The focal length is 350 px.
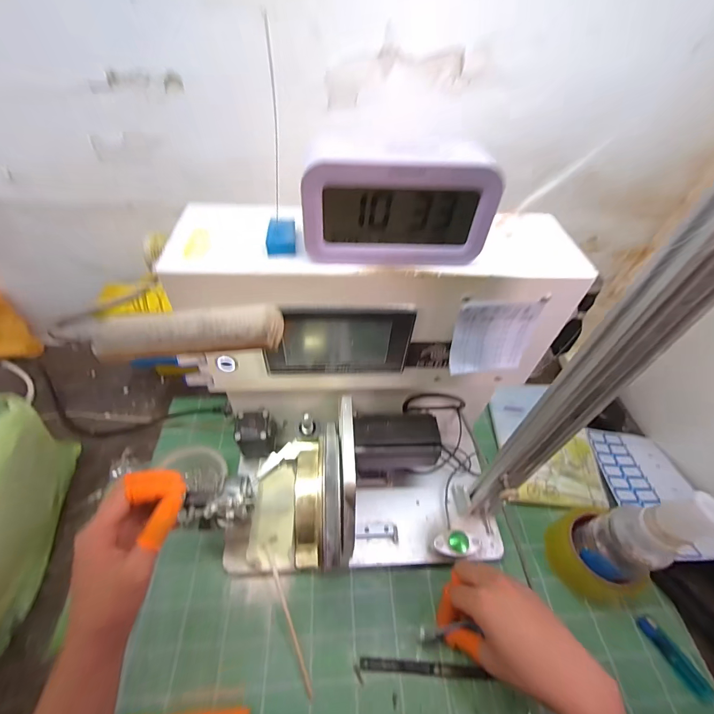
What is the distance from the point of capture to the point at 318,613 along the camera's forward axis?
40.8cm

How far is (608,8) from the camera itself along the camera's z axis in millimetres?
361

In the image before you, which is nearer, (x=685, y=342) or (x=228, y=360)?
(x=228, y=360)

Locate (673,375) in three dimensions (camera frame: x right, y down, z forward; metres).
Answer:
(0.479, 0.028, 0.532)

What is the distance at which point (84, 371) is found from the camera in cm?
60.5

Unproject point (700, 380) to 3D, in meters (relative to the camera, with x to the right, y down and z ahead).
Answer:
(0.488, 0.033, 0.499)

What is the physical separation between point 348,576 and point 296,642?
8.6 cm

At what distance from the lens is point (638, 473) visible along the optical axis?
53.3 centimetres

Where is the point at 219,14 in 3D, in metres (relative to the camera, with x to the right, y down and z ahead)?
(-0.139, -0.346, 0.355)

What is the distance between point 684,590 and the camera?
436 mm

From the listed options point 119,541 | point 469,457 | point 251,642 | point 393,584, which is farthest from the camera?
point 469,457

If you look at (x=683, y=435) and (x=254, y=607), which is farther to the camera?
(x=683, y=435)

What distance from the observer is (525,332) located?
330 millimetres

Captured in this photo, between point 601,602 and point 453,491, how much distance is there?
20.3 cm

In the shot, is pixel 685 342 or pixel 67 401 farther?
pixel 67 401

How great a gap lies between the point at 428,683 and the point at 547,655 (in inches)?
5.77

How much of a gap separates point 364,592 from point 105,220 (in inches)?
23.73

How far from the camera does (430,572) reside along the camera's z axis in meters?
0.438

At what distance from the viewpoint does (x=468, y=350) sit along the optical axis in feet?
1.101

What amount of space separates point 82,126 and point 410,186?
42.9 centimetres

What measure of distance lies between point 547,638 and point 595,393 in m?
0.223

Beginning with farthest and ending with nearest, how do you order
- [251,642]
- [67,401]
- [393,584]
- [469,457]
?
[67,401] > [469,457] > [393,584] > [251,642]

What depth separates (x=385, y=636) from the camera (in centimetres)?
39.8
